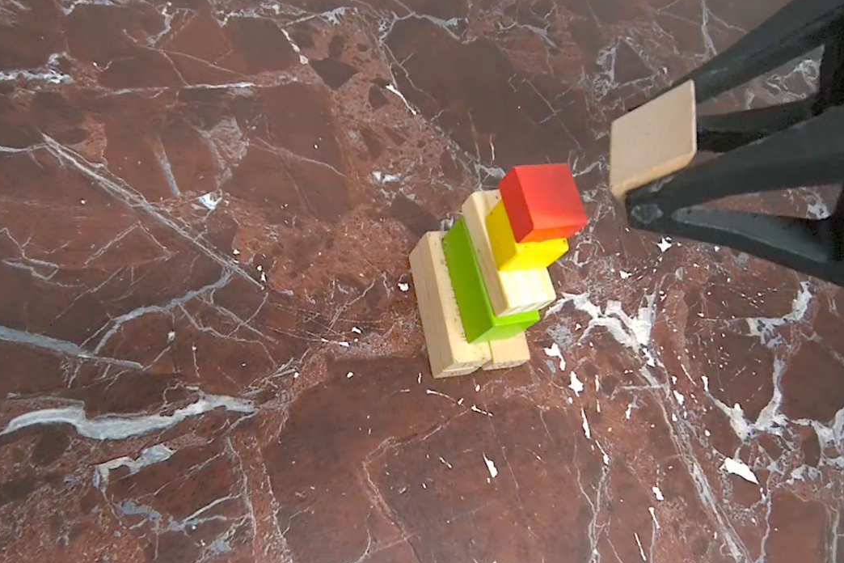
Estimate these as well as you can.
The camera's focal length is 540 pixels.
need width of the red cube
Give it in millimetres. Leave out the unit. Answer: 35
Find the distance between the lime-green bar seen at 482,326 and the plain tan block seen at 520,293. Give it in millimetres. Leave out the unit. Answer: 29
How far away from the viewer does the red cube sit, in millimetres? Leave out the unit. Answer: 246
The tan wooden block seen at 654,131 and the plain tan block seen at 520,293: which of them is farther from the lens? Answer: plain tan block
